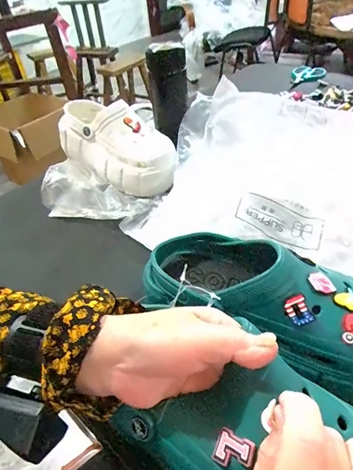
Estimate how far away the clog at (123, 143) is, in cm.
59.5
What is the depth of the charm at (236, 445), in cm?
21.2
